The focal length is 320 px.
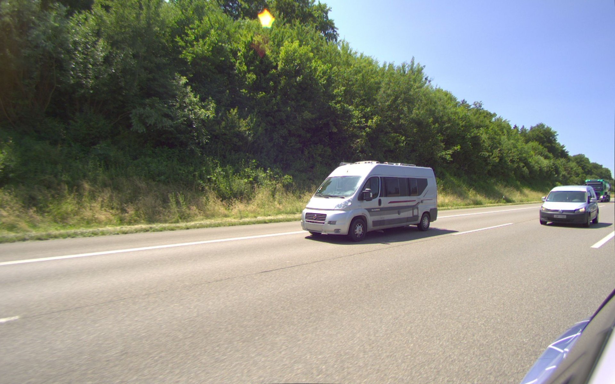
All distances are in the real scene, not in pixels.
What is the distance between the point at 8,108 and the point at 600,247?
2497cm

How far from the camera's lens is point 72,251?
7.61 metres

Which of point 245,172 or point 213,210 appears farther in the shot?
point 245,172

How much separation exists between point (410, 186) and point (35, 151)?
16.1 metres

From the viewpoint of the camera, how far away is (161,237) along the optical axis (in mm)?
9896

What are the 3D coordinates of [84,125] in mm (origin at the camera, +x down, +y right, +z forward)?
(-3221, -11709, 17035)

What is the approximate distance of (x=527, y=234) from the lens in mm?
10904

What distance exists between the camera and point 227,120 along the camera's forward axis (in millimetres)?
21814

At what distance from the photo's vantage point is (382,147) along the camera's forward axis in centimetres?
3411

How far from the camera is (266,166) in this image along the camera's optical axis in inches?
914

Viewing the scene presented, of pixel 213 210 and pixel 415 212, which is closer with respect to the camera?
pixel 415 212

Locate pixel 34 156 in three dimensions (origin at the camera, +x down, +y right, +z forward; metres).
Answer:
(-1.37, -12.05, 14.25)

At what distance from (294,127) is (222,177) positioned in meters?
9.61

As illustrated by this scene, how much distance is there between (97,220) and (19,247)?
4.92m

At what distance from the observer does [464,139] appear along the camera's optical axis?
147 ft

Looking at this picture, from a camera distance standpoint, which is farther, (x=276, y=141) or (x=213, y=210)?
(x=276, y=141)

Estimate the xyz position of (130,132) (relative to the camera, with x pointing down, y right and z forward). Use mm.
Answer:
(-3182, -10366, 19018)

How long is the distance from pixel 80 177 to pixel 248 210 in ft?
25.6

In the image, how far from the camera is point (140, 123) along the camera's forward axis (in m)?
17.9

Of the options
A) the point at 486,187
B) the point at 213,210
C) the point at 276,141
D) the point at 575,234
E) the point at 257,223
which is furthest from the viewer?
the point at 486,187

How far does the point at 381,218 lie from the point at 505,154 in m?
58.3

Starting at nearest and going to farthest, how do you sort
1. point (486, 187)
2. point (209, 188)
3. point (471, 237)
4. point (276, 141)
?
point (471, 237), point (209, 188), point (276, 141), point (486, 187)

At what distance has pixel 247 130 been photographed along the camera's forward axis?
23.3 meters
